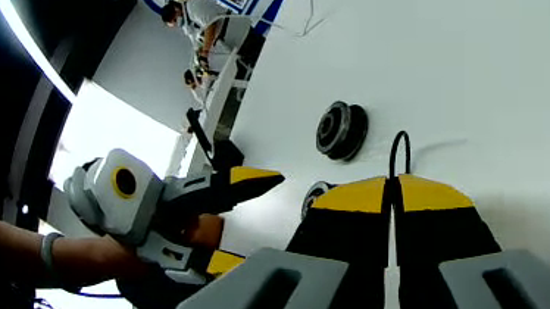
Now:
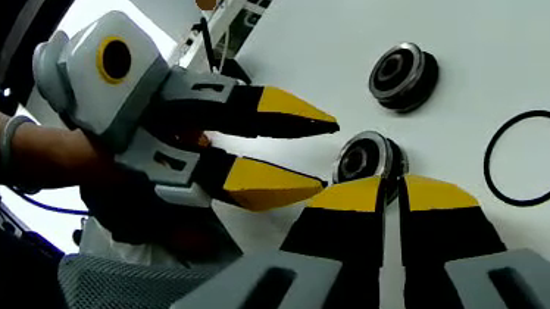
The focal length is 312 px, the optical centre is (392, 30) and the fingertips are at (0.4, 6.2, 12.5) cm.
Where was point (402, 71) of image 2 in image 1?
[334, 126]
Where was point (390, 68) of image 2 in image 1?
[326, 126]
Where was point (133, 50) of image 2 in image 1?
[135, 173]
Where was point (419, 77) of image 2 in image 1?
[348, 128]
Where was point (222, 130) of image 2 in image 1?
[210, 211]
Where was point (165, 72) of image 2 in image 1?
[161, 185]
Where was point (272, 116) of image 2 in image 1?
[245, 185]
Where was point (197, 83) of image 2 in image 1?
[186, 182]
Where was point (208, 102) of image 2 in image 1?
[198, 190]
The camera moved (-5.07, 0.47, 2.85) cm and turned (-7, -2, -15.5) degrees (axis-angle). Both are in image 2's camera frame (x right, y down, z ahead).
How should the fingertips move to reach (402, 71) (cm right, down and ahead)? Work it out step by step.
Same point in image 1: (334, 126)
Lens distortion: small
Without the rotation = (334, 126) rotated by (7, 2, 15.5) degrees = (329, 69)
Shift in x = 329 - 402 = -73 px
Pixels from centre = 329 - 392 = -63 px
Depth = (focal length × move right - pixels from centre × move ahead) / shift = (312 × (-5.07) - (-63) × 2.85) / (-73) = (-1581.84 - (-179.55)) / (-73) = -1402.29 / (-73) = 19.2 cm
Right of the camera = (x - centre x) × depth / focal length = (402 - 392) × 19.2 / 312 = 0.6 cm
Down from the camera = (y - centre y) × depth / focal length = (71 - 30) × 19.2 / 312 = 2.5 cm
From the fingertips = (right, down, depth) - fingertips = (0.6, 2.5, 19.2) - (0.4, 6.2, 12.5) = (0.2, -3.7, 6.7) cm
Between the fingers? no
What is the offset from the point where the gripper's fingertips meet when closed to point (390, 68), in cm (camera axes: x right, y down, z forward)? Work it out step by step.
Same point in image 1: (326, 126)
Lens distortion: small
Without the rotation = (326, 126) rotated by (7, 2, 15.5) degrees = (321, 67)
Shift in x = 321 - 390 = -69 px
Pixels from centre = 321 - 392 = -71 px
Depth = (focal length × move right - pixels from centre × move ahead) / shift = (312 × (-5.07) - (-71) × 2.85) / (-69) = (-1581.84 - (-202.35)) / (-69) = -1379.49 / (-69) = 20.0 cm
Right of the camera = (x - centre x) × depth / focal length = (390 - 392) × 20.0 / 312 = -0.1 cm
Down from the camera = (y - centre y) × depth / focal length = (68 - 30) × 20.0 / 312 = 2.4 cm
From the fingertips = (right, down, depth) - fingertips = (-0.1, 2.4, 20.0) - (0.4, 6.2, 12.5) = (-0.5, -3.8, 7.5) cm
Between the fingers? no
